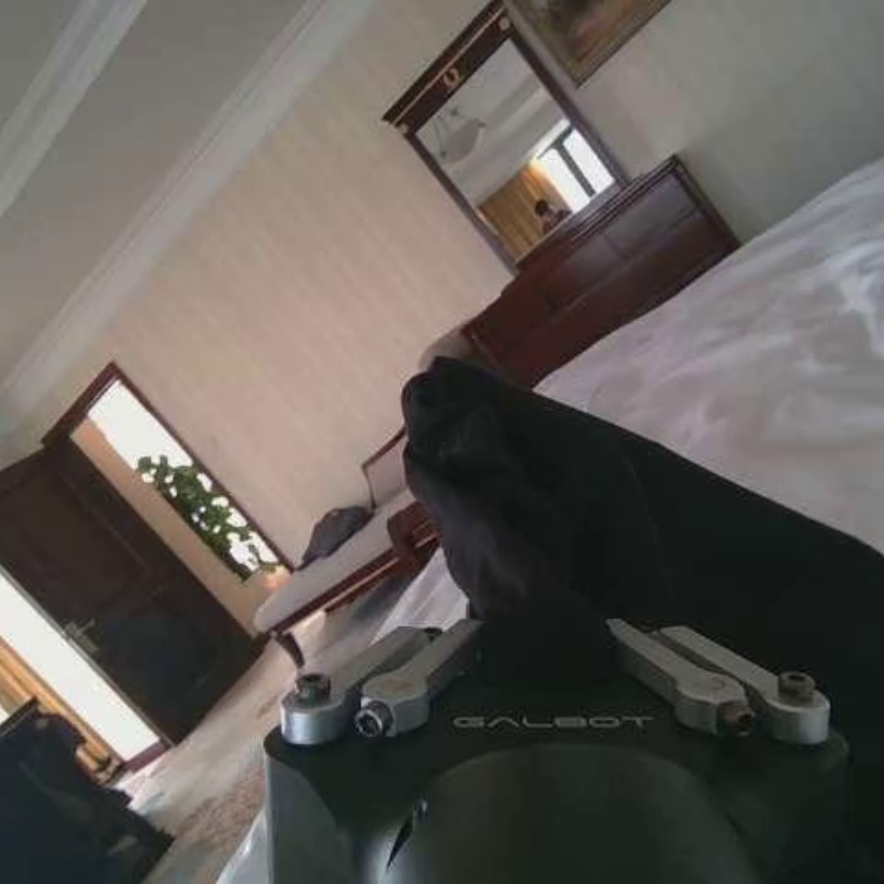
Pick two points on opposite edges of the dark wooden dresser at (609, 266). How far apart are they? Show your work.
True span ≈ 116.3 cm
Edges: (476, 350), (709, 203)
Span in pixels = √((709 - 476)² + (350 - 203)²) = 275 px
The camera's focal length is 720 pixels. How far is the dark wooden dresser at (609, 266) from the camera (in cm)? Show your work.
Distance = focal length × true span / span in pixels = 720 × 116.3 / 275 = 304.5 cm
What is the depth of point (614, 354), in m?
1.41
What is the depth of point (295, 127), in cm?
361.8
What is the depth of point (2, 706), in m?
4.24
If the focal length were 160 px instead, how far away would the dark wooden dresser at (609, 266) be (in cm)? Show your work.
Distance = focal length × true span / span in pixels = 160 × 116.3 / 275 = 67.7 cm
